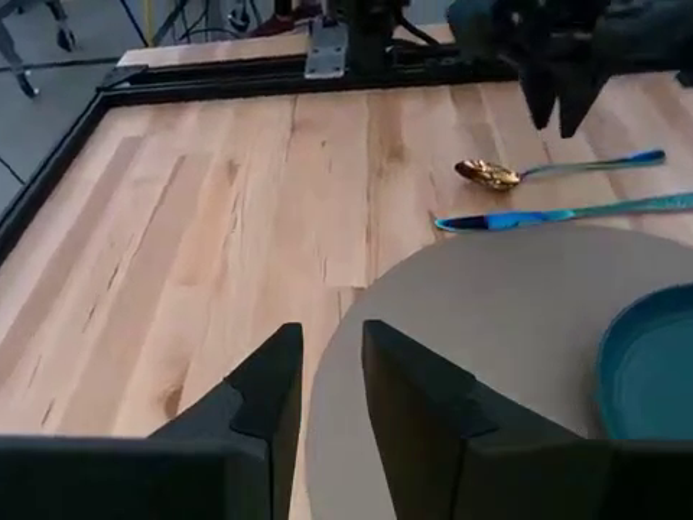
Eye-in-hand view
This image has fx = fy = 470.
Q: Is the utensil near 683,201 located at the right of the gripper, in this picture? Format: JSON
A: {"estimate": true}
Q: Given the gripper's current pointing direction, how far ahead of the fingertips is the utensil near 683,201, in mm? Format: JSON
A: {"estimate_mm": 301}
